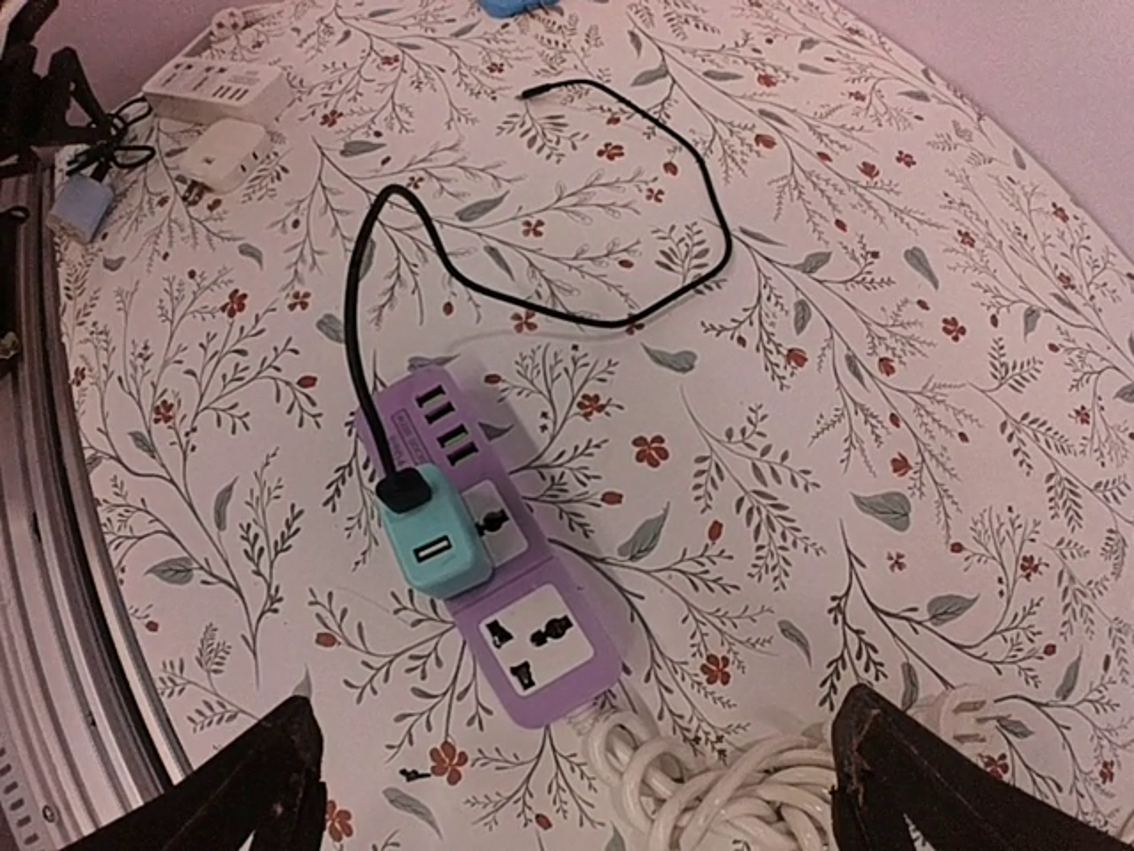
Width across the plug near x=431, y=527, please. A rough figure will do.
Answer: 0.03 m.
